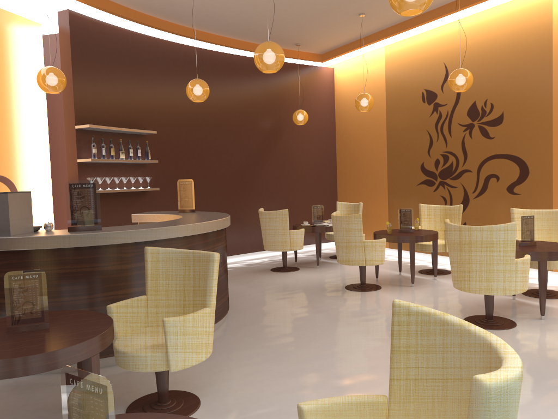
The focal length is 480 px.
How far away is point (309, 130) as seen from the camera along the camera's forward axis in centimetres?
997

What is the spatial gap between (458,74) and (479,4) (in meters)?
1.73

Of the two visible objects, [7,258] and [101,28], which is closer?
[7,258]

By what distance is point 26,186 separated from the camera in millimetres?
6606

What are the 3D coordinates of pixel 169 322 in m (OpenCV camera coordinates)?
(-0.63, 0.65, 2.81)

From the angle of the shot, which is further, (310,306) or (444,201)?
(444,201)

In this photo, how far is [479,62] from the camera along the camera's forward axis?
730 centimetres

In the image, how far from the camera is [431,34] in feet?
26.4

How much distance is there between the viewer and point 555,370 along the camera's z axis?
3544 millimetres

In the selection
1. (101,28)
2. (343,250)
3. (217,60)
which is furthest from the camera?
(217,60)

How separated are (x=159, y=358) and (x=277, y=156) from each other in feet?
22.9

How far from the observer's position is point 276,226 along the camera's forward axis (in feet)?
24.6

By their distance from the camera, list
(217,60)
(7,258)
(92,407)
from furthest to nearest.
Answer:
(217,60) → (7,258) → (92,407)

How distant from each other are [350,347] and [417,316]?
265 cm

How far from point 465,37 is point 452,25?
335mm

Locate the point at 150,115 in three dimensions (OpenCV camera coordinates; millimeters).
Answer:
(-2032, -1482, 7619)

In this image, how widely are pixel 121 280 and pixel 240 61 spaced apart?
6071 millimetres

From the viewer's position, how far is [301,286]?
6.64 metres

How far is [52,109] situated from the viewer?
24.5ft

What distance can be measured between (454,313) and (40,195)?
566 centimetres

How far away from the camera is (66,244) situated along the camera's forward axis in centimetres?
369

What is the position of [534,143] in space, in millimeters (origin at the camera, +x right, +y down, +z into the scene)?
(3524, -904, 6657)

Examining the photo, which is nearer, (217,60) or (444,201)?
(444,201)
